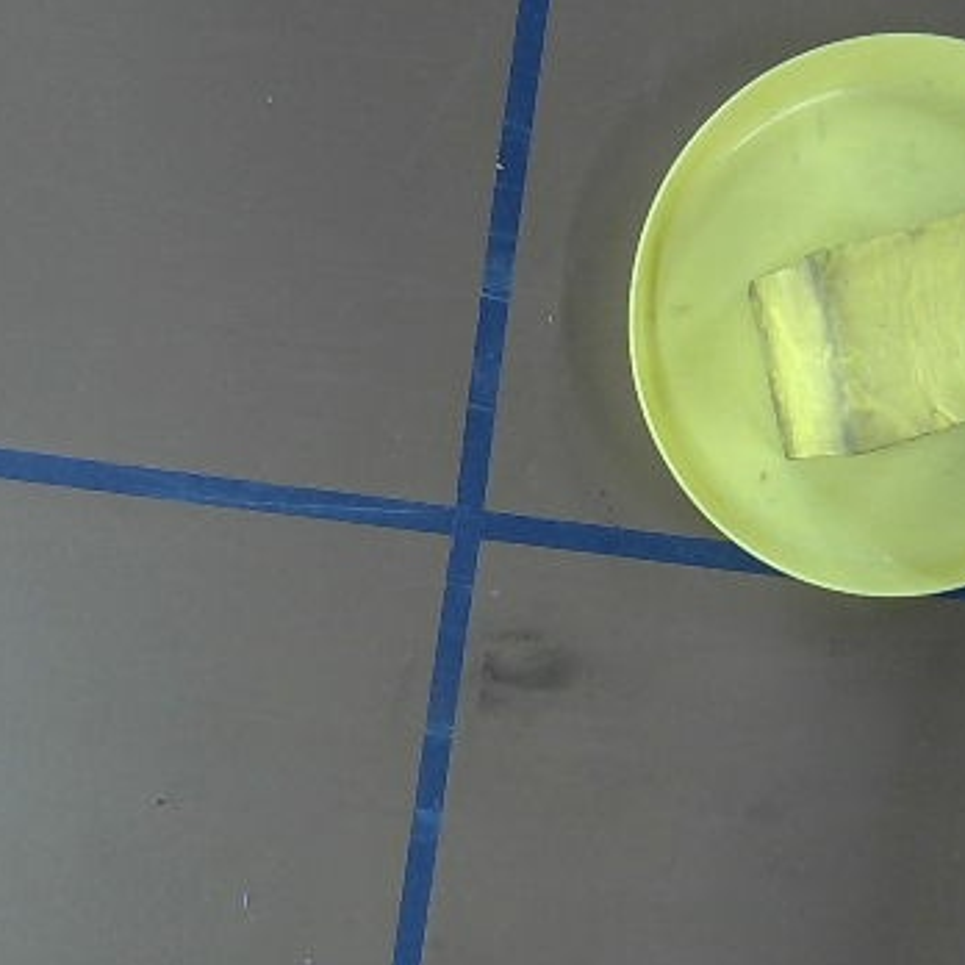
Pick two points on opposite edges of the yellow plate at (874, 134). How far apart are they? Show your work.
Actual span ≈ 18.3 cm
Edge pixels: (898, 34), (898, 592)
Span in pixels = 592 − 34 = 558 px
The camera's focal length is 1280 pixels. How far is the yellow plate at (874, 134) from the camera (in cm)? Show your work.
Distance = focal length × actual span / span in pixels = 1280 × 18.3 / 558 = 42.0 cm
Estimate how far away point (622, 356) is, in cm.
43.8
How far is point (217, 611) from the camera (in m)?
0.44
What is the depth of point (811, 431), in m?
0.41
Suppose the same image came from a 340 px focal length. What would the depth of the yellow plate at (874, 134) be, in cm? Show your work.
Distance = focal length × actual span / span in pixels = 340 × 18.3 / 558 = 11.2 cm
